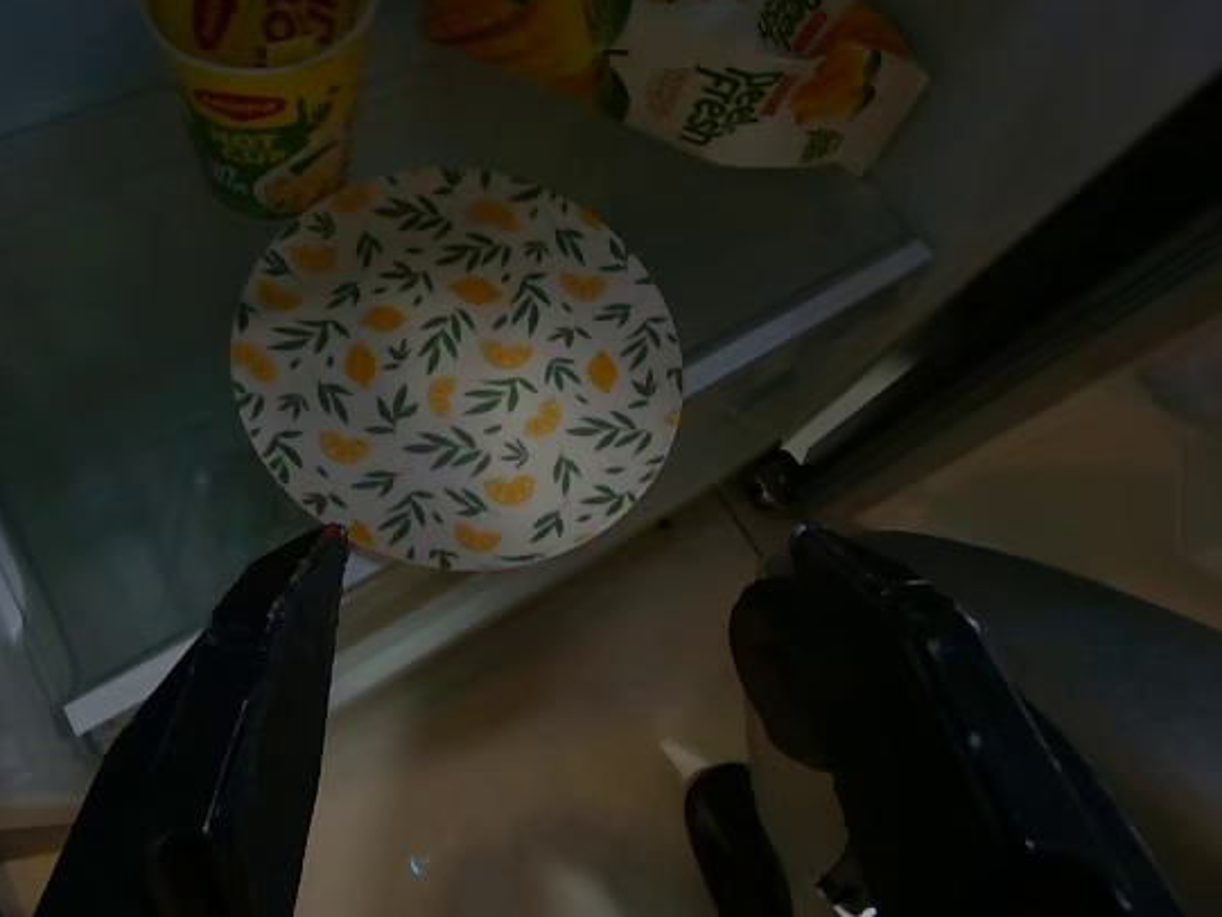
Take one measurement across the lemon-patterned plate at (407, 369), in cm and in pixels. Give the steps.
Actual size ~ 14.0 cm
Edges: (233, 369), (681, 369)
Apparent size = 681 - 233 = 448 px
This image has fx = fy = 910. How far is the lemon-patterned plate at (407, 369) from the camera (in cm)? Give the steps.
Depth = focal length * actual size / apparent size = 910 * 14.0 / 448 = 28.4 cm
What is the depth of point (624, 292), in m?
0.303
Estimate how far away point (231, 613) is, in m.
0.085
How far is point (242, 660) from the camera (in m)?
0.079
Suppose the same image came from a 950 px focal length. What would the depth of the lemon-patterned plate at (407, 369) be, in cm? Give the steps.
Depth = focal length * actual size / apparent size = 950 * 14.0 / 448 = 29.7 cm
